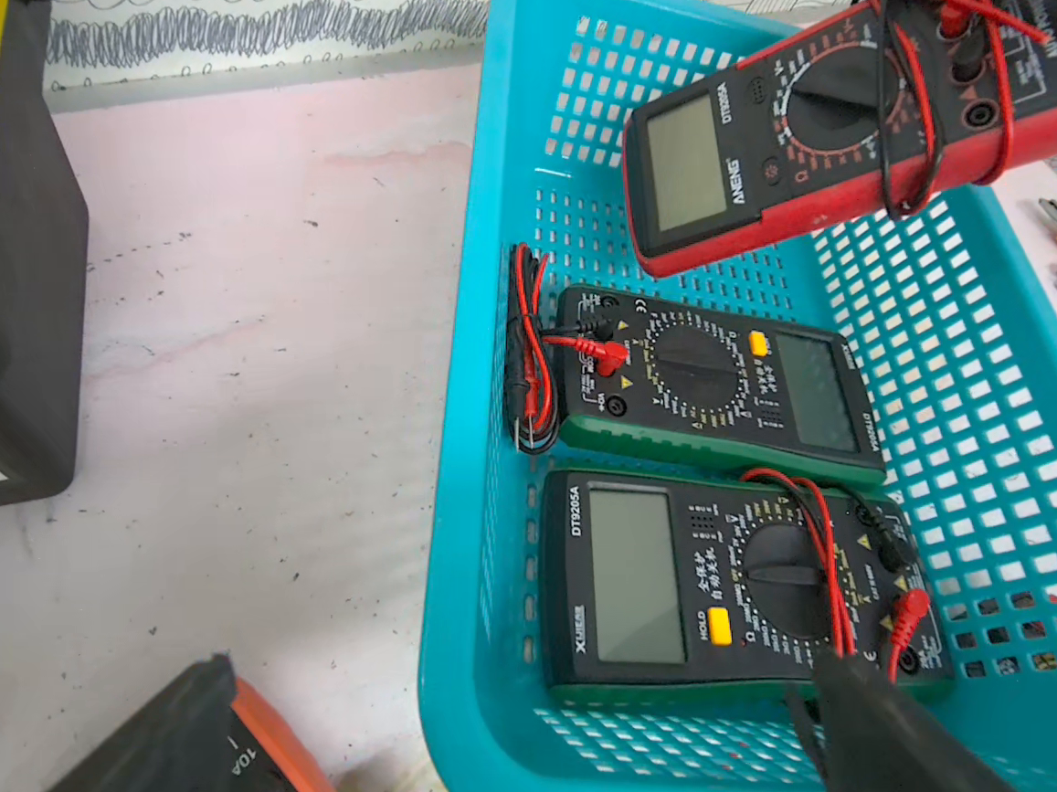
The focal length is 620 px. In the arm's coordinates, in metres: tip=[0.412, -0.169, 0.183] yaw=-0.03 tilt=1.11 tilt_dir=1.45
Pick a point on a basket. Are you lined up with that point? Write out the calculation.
Basket: pixel (469, 385)
Where the gripper would land if lowered straight down: (478, 737)
Error right in the picture ≈ -0.008 m
Error up in the picture ≈ 0.086 m
Picture right, in the arm's axes = (cos(yaw), sin(yaw)) = (cos(-0.03), sin(-0.03)) = (1.000, -0.030)
Picture up, in the arm's axes = (-sin(yaw), cos(yaw)) = (0.030, 1.000)
Move = error right * picture right + error up * picture up = -0.008 * (1.000, -0.030) + 0.086 * (0.030, 1.000) = (-0.005, 0.086) m
Target = tip + move = (0.412, -0.169) + (-0.005, 0.086) = (0.407, -0.083) m
Distance to move = sqrt((-0.005)^2 + 0.086^2) = 0.086 m
Lined up (within 0.02 m)? 0.086 >= 0.02, so no
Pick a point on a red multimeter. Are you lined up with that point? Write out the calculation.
Red multimeter: pixel (847, 128)
Where the gripper would land if lowered straight down: (478, 737)
Error right in the picture ≈ 0.144 m
Error up in the picture ≈ 0.209 m
Picture right, in the arm's axes = (cos(yaw), sin(yaw)) = (cos(-0.03), sin(-0.03)) = (1.000, -0.030)
Picture up, in the arm's axes = (-sin(yaw), cos(yaw)) = (0.030, 1.000)
Move = error right * picture right + error up * picture up = 0.144 * (1.000, -0.030) + 0.209 * (0.030, 1.000) = (0.150, 0.205) m
Target = tip + move = (0.412, -0.169) + (0.150, 0.205) = (0.562, 0.036) m
Distance to move = sqrt(0.150^2 + 0.205^2) = 0.254 m
Lined up (within 0.02 m)? 0.254 >= 0.02, so no
